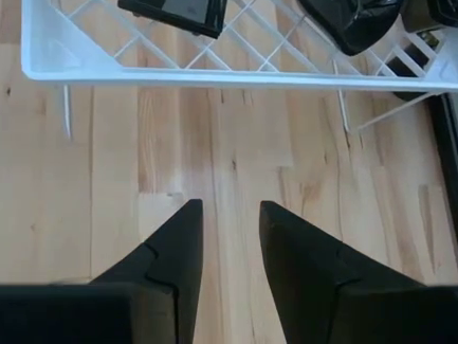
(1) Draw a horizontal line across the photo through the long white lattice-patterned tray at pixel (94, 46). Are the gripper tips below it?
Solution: Yes.
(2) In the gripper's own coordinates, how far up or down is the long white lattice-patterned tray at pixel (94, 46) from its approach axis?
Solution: Up: 1.8 in.
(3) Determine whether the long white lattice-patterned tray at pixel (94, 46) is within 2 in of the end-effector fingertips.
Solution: No.
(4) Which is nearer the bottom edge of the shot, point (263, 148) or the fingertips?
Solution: The fingertips.
